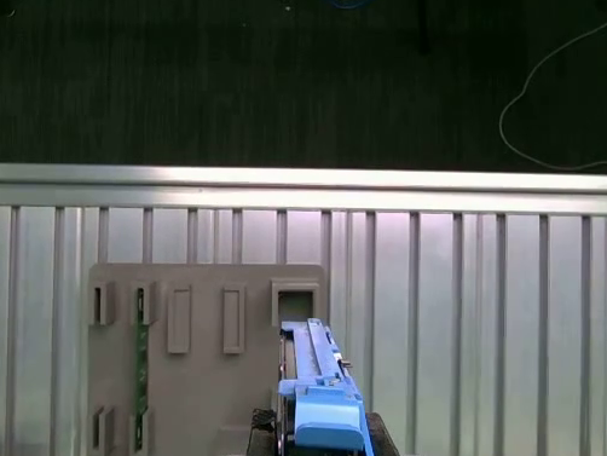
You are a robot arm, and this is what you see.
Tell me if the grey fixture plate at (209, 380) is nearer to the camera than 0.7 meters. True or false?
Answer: true
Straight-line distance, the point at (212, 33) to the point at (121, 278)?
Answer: 1.005 meters
